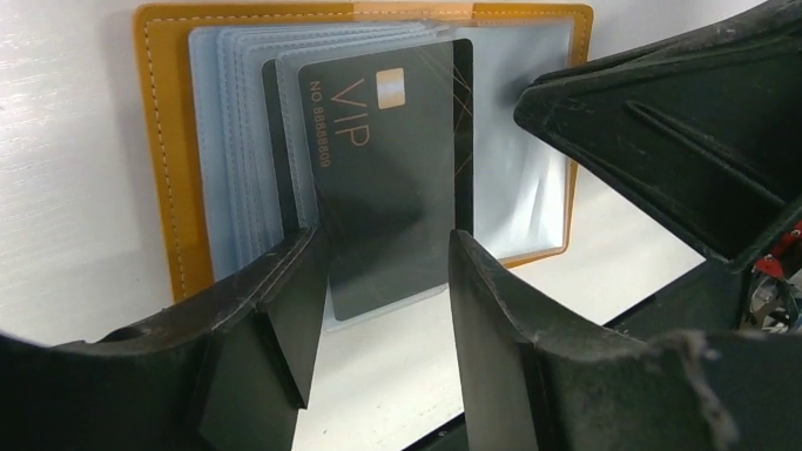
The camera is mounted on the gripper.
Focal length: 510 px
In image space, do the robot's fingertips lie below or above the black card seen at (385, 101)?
below

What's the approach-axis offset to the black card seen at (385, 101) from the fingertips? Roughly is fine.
3cm

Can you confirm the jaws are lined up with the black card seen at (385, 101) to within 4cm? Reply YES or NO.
YES

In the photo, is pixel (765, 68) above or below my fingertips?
above

